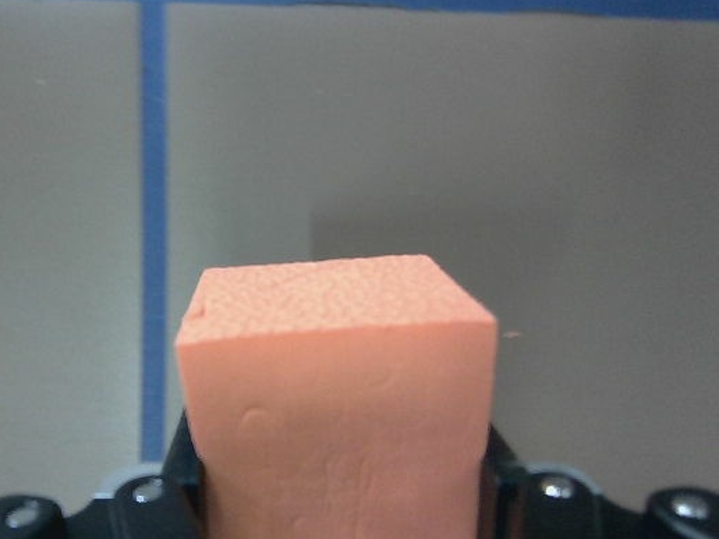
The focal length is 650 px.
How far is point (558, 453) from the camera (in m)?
0.225
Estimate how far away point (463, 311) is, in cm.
12.1
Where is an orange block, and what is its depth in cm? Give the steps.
Pixel: (336, 375)
Opposite edges: (192, 432), (486, 432)
Span in pixels = 486 − 192 = 294 px
Real span ≈ 5.6 cm
Distance from the camera = focal length × real span / span in pixels = 650 × 5.6 / 294 = 12.4 cm
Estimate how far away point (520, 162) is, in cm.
21.5
